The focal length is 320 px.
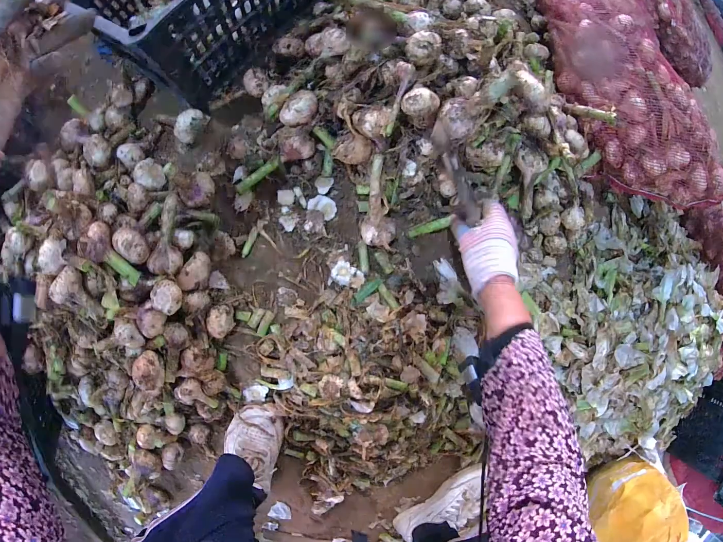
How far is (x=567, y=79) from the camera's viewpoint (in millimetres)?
396

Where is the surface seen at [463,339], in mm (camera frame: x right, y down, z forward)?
(160, 107, 473)

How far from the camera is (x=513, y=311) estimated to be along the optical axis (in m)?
0.34

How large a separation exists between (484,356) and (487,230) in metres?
0.16

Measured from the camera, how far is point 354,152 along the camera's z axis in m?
0.39

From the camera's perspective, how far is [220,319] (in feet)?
1.34

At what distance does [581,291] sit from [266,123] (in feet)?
2.03

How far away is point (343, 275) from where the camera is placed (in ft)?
1.54

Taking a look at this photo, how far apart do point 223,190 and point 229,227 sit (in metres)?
0.06

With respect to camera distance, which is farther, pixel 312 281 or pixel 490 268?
pixel 312 281

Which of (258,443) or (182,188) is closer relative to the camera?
(182,188)

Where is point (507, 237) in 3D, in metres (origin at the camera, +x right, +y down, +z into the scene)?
(0.193, -0.045, 0.385)

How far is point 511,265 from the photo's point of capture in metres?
0.38

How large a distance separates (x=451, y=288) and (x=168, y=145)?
521mm

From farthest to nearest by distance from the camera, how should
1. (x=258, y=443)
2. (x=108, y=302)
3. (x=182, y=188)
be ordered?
(x=258, y=443) > (x=182, y=188) > (x=108, y=302)

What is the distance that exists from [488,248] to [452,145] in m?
0.14

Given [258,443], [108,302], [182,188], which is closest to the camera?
[108,302]

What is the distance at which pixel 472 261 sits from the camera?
1.268ft

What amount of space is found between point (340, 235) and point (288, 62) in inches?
12.00

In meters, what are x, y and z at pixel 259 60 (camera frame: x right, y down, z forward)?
(-0.160, -0.346, 0.415)

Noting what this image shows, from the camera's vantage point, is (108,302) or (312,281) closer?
(108,302)

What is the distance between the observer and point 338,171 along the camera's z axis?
46.5cm

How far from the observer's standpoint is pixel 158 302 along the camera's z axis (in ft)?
1.16
